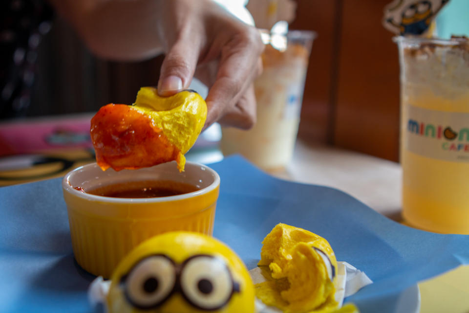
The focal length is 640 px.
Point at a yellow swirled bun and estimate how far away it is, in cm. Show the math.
Position in the image: (147, 130)
Opposite edges: (94, 145), (206, 112)
Size in pixels = sqrt((206 - 94)**2 + (145 - 112)**2) = 117 px
Actual size ~ 6.1 cm
Depth = focal length * actual size / size in pixels = 640 * 6.1 / 117 = 33.4 cm
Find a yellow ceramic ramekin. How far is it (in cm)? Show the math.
Position in the image: (134, 216)
Opposite edges: (71, 228), (219, 188)
Size in pixels = sqrt((219 - 71)**2 + (228 - 188)**2) = 153 px
Actual size ~ 8.2 cm
Depth = focal length * actual size / size in pixels = 640 * 8.2 / 153 = 34.3 cm
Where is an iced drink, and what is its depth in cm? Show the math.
Position in the image: (275, 104)
Opposite edges: (254, 164), (299, 31)
Size in pixels = sqrt((299 - 254)**2 + (164 - 31)**2) = 140 px
Actual size ~ 11.9 cm
Depth = focal length * actual size / size in pixels = 640 * 11.9 / 140 = 54.4 cm
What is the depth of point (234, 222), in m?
0.409
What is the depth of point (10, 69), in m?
0.676
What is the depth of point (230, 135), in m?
0.545
